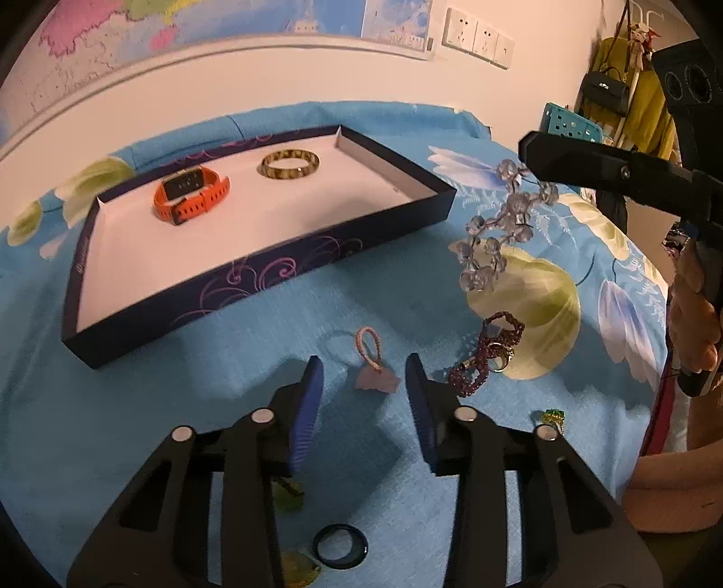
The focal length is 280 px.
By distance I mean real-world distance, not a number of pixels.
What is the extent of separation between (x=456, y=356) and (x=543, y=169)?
4.17 inches

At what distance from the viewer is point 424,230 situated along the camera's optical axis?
0.22 metres

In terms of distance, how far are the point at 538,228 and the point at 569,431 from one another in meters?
0.22

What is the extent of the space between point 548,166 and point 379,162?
0.22 metres

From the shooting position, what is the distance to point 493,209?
0.871ft

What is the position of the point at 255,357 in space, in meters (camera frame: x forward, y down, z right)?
(0.131, 0.033, -0.055)

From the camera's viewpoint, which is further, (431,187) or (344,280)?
(431,187)

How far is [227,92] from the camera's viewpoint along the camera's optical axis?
25.5cm

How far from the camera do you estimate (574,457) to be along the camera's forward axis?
1.95 inches

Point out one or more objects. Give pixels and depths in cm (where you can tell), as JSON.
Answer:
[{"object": "mottled green bangle", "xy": [289, 163]}, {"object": "orange watch", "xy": [190, 194]}, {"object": "dark blue tray", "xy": [253, 276], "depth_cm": 14.5}, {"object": "green ring", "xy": [553, 415]}, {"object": "yellow-green pendant", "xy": [296, 572]}, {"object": "clear bead bracelet", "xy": [495, 239]}]

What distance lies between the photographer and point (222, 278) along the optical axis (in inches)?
5.19

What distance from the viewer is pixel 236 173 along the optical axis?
24.5cm

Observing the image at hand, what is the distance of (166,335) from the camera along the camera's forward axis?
128 mm

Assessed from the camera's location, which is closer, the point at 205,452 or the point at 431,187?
the point at 205,452

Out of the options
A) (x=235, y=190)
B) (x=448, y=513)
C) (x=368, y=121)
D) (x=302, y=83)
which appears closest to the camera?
(x=448, y=513)

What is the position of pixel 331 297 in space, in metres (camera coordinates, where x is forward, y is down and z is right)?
(0.162, 0.004, -0.019)

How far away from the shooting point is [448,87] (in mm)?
431

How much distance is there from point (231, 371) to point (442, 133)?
1.703 ft
